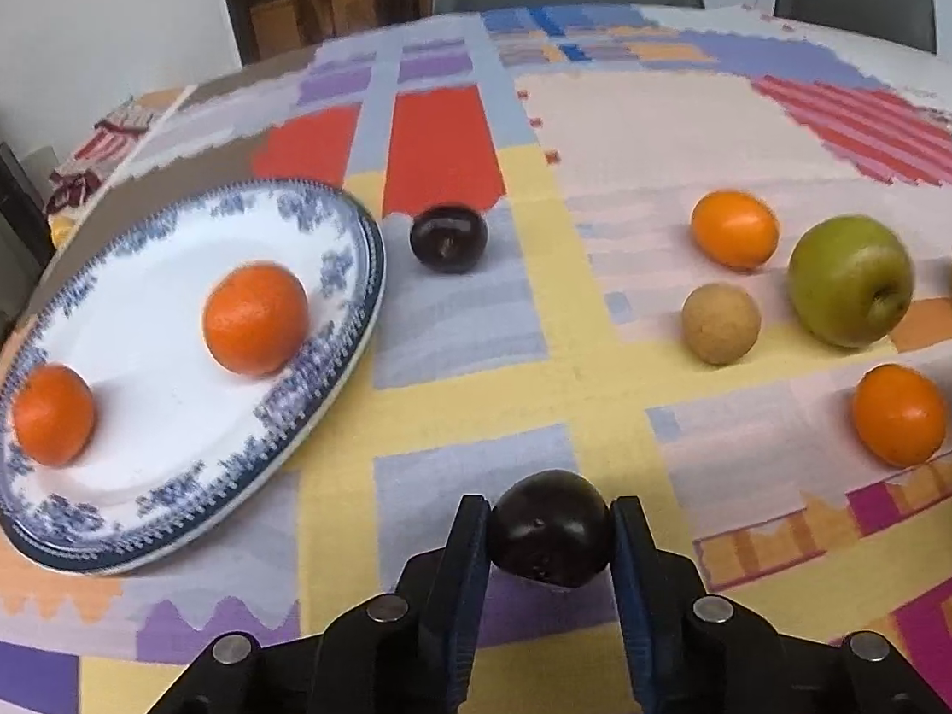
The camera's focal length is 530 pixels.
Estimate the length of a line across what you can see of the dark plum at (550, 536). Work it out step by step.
Actual size ≈ 2.6 cm
Edge pixels: (541, 583), (563, 471)
Apparent size = √((563 - 541)² + (583 - 471)²) = 114 px
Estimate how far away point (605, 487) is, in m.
0.150
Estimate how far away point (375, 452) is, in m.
0.157
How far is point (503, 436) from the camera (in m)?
0.160
